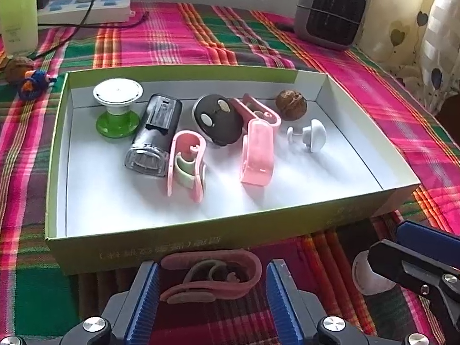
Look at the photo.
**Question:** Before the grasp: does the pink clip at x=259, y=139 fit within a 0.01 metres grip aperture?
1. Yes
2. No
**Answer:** 2. No

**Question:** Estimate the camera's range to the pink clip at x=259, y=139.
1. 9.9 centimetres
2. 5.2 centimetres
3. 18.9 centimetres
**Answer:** 3. 18.9 centimetres

